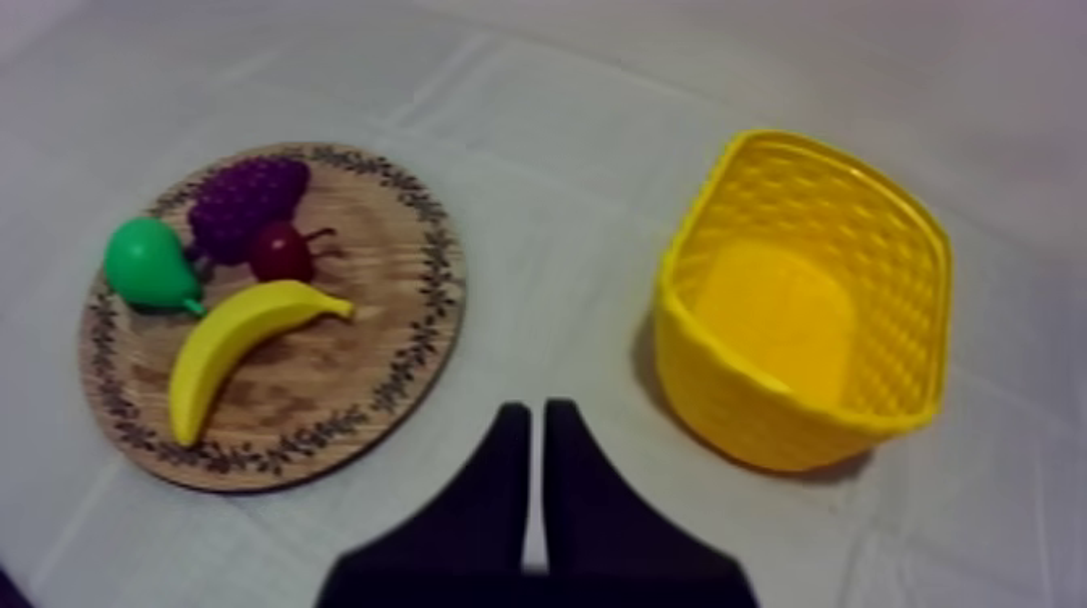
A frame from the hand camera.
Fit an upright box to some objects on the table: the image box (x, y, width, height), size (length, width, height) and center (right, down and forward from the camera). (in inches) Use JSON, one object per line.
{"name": "yellow basket", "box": [653, 131, 298, 340], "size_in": [8.8, 7.1, 4.3], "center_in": [6.7, 0.0, 15.5]}

